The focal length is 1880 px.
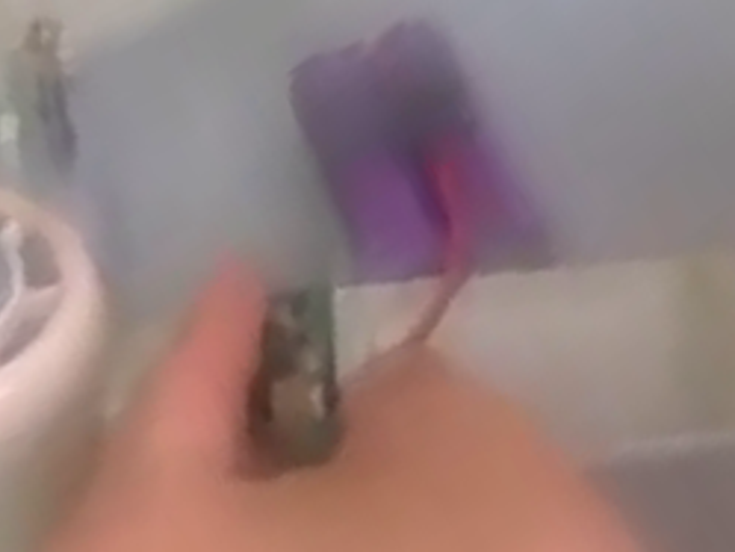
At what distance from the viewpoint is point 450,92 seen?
375 millimetres

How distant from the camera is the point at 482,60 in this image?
38.3 centimetres

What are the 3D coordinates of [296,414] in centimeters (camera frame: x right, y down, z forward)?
(-1.1, 2.3, 31.4)

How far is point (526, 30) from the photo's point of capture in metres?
0.391

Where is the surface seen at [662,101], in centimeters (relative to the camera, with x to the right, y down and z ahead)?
(5.9, -3.5, 37.0)

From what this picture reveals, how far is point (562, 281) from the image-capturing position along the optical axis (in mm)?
338

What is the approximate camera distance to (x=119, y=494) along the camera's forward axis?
10.23 inches

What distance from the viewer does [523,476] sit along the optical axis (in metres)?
0.235

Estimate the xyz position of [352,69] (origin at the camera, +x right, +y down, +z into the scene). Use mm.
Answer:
(-3, -42, 382)

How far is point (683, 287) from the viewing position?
0.334 metres

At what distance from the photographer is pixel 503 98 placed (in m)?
0.374

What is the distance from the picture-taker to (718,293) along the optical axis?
1.088 ft
